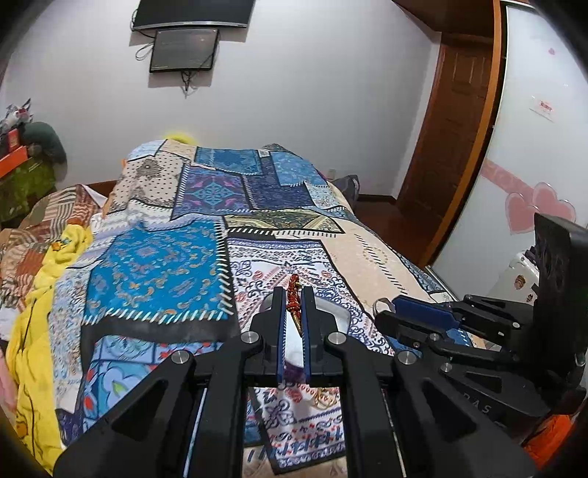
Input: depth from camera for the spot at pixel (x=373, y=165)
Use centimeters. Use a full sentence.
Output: Relative to the camera, the spot at pixel (x=373, y=165) sits at a depth of 195.2 cm.
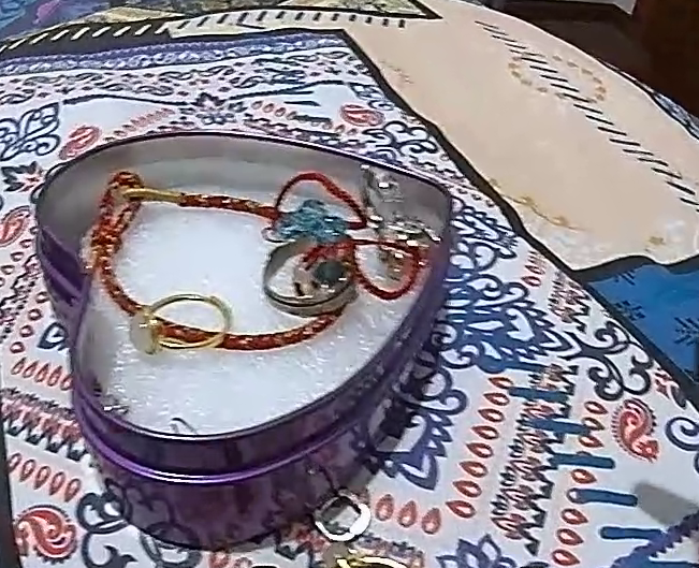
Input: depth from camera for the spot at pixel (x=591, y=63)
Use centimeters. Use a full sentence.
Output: Relative to the camera, the spot at pixel (x=591, y=63) sits at a depth of 36.1 cm.
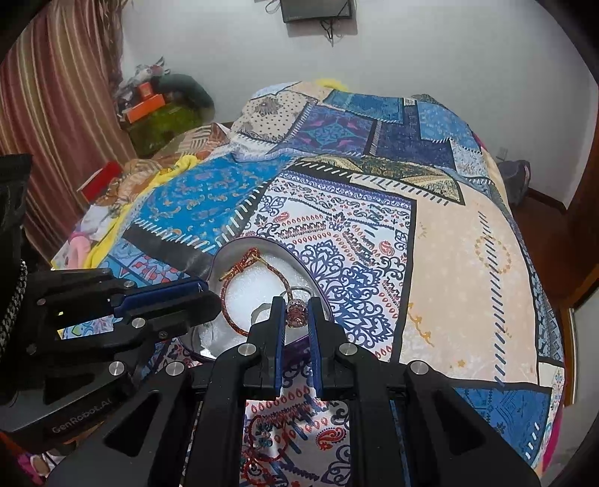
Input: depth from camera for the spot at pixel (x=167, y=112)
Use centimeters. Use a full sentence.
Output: Relative to the camera, the spot at pixel (x=167, y=112) sits at a depth of 123.0 cm.
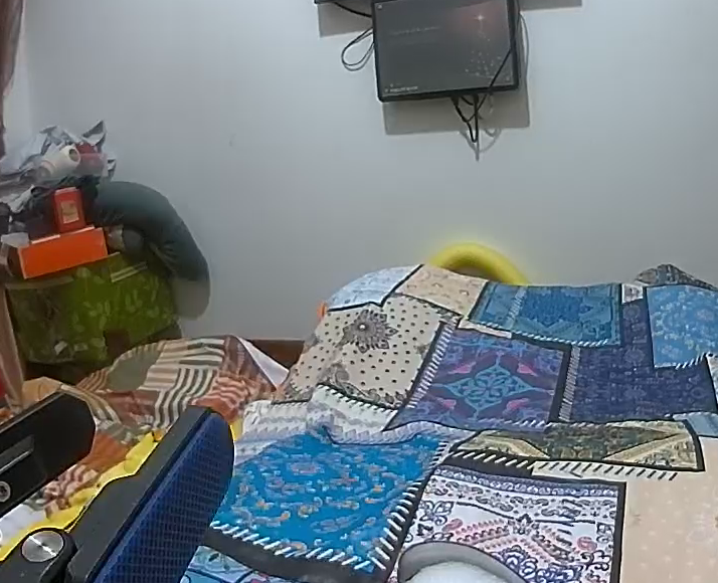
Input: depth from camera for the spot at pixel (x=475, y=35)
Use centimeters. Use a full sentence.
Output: Relative to the camera, the spot at pixel (x=475, y=35) sits at a depth of 152.4 cm.
